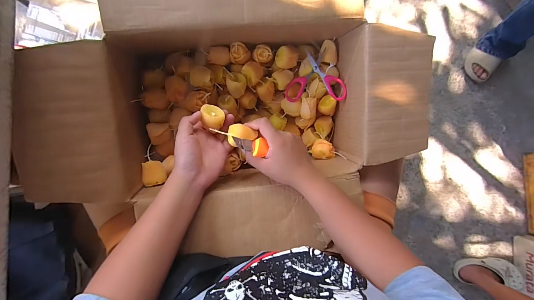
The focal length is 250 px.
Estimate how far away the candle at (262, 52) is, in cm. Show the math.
Opposite edges: (252, 54), (273, 54)
Actual size ≈ 4.0 cm
Size in pixels = 273 − 252 = 21 px
Depth = focal length × actual size ÷ size in pixels = 250 × 4.0 ÷ 21 = 47.6 cm
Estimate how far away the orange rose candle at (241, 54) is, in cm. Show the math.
Opposite edges: (240, 41), (240, 64)
Actual size ≈ 4.1 cm
Size in pixels = 64 − 41 = 23 px
Depth = focal length × actual size ÷ size in pixels = 250 × 4.1 ÷ 23 = 44.6 cm
